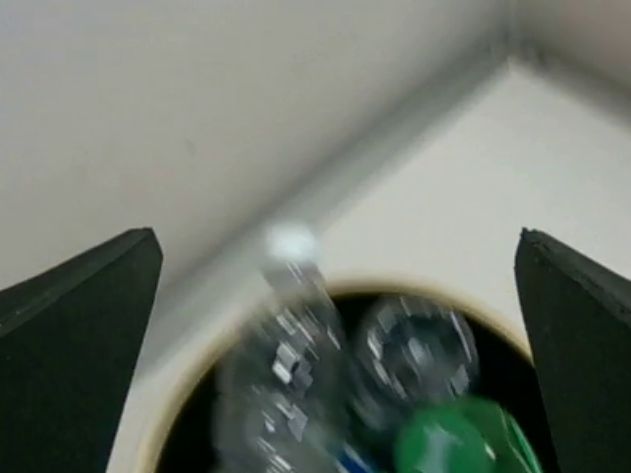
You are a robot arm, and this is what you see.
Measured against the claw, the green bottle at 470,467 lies right.
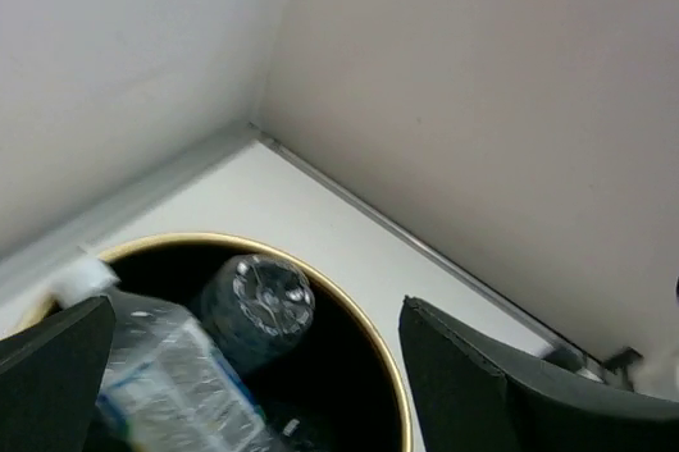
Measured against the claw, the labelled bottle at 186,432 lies left.
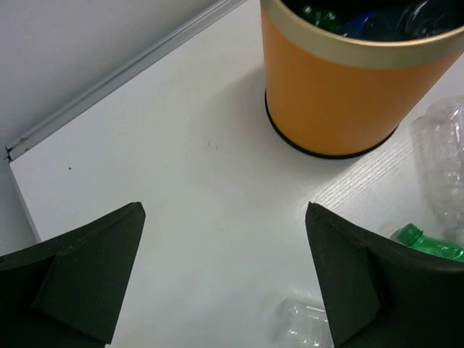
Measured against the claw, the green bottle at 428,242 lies right.
